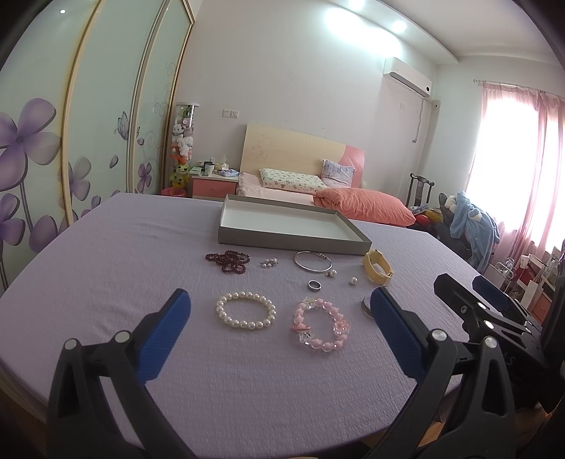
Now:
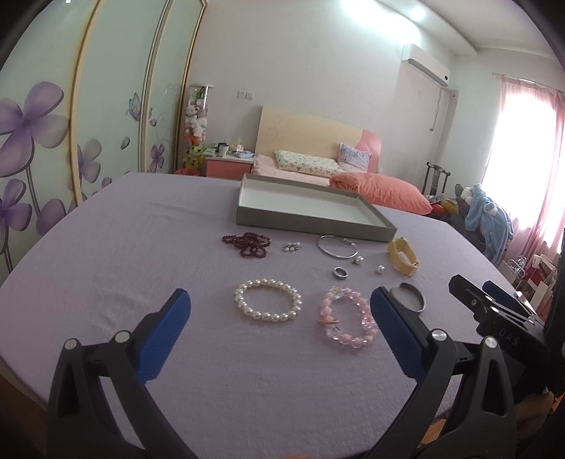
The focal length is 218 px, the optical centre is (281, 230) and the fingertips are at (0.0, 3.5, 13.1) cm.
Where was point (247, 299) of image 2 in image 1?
[227, 310]
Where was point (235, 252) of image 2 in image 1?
[216, 269]
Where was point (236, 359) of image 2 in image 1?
[217, 362]
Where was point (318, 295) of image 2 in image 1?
[292, 306]
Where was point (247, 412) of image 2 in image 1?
[227, 407]
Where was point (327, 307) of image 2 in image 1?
[300, 316]
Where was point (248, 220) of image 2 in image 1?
[229, 239]
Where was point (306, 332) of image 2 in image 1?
[280, 338]
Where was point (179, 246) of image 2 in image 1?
[166, 263]
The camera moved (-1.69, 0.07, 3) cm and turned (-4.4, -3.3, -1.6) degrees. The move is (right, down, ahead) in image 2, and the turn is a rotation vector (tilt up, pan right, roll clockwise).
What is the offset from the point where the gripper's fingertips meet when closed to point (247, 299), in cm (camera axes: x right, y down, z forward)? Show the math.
Match in image 1: (227, 310)
Lens distortion: too large to triangulate
Depth ≈ 23.1 cm
Right of the camera ≈ -3.8 cm
Down from the camera ≈ 7.7 cm
Offset = (right, down, depth) - fingertips = (-3.8, 7.7, 23.1) - (0.0, 3.5, 13.1) = (-3.8, 4.2, 10.0) cm
Would closing now pinch that exact spot? no
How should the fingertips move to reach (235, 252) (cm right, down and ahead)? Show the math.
Match in image 1: (216, 269)
Lens distortion: small
Without the rotation = (216, 269) rotated by (4.4, 3.3, 1.6) degrees = (229, 250)
Disparity in x = 229 - 235 = -6 px, too small to triangulate
Depth ≈ 30.1 cm
Right of the camera ≈ -6.6 cm
Down from the camera ≈ 3.1 cm
Offset = (right, down, depth) - fingertips = (-6.6, 3.1, 30.1) - (0.0, 3.5, 13.1) = (-6.6, -0.4, 17.0) cm
Would closing now pinch that exact spot? no
